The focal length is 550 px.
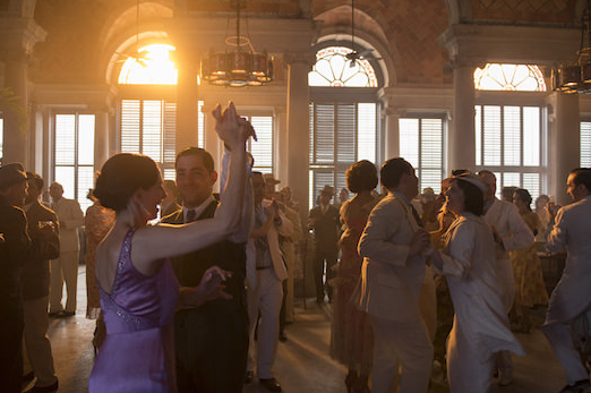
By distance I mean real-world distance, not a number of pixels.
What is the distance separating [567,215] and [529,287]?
3.15 meters

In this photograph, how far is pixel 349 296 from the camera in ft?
14.1

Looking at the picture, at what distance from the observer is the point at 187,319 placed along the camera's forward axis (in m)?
2.17

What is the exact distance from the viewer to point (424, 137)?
1640 cm

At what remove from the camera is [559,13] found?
10157 millimetres

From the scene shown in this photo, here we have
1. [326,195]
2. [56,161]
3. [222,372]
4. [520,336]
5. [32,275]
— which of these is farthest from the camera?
[56,161]

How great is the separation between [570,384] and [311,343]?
2512 millimetres

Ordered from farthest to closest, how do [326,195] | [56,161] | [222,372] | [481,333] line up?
[56,161], [326,195], [481,333], [222,372]

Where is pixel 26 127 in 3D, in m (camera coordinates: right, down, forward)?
(-4.61, -1.18, 9.26)

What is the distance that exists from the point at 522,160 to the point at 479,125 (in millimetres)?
1746

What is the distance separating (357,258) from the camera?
4.23 metres

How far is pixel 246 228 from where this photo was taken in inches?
77.1

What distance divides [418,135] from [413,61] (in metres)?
2.12

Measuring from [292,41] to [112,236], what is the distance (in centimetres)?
809

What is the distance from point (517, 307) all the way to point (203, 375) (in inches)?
208

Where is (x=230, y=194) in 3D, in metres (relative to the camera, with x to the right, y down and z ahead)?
(-0.20, -0.01, 1.69)

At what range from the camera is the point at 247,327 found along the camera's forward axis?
7.64 ft

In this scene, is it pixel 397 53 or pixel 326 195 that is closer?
pixel 326 195

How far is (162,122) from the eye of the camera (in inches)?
622

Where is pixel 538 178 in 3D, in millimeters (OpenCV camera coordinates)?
(7295, -540, 16829)

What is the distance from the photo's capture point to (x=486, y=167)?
1635cm

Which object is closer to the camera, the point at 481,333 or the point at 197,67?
the point at 481,333
